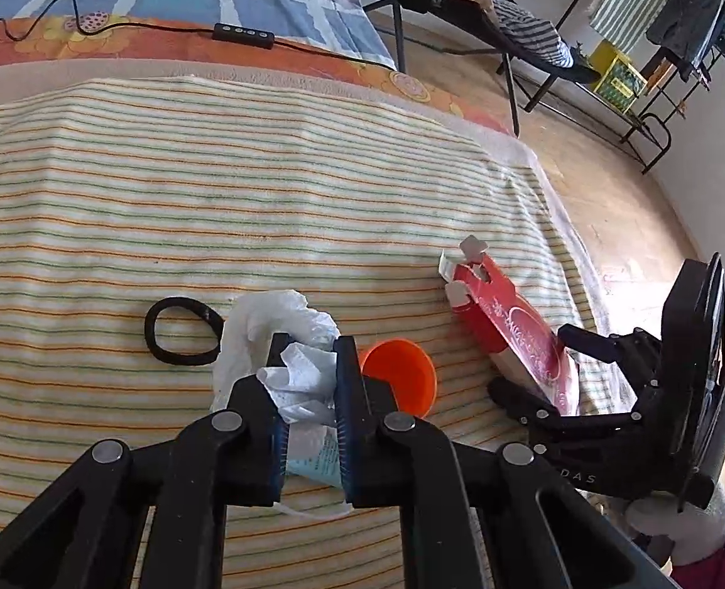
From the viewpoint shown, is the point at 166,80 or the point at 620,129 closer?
the point at 166,80

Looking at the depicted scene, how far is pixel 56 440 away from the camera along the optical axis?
124 mm

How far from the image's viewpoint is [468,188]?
13.30 inches

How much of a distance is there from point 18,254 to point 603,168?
2191mm

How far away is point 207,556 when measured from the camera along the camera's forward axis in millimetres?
46

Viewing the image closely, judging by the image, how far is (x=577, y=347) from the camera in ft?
0.886

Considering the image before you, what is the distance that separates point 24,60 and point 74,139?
0.173 metres

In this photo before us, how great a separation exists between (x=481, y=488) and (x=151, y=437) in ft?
0.470

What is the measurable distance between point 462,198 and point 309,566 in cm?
29.6

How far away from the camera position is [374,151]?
302mm

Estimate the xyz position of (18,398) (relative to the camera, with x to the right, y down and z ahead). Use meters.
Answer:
(-0.153, 0.055, 0.121)

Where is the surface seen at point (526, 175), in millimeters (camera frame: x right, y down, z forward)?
(201, -135, 421)

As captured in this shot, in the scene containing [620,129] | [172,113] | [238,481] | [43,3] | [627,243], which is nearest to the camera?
[238,481]

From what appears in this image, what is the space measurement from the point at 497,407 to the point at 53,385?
25.9 centimetres

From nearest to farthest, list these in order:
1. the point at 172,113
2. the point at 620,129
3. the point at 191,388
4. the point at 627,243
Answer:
1. the point at 191,388
2. the point at 172,113
3. the point at 627,243
4. the point at 620,129

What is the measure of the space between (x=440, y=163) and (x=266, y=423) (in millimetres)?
307

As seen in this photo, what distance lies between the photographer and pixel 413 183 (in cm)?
30.5

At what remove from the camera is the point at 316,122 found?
28.4 centimetres

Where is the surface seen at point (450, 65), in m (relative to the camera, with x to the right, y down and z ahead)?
(0.398, -0.934, 1.391)

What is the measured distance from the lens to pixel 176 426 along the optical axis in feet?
0.512

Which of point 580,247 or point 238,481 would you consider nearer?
point 238,481

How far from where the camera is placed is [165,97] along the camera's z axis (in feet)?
0.746

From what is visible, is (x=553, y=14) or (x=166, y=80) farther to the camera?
(x=553, y=14)
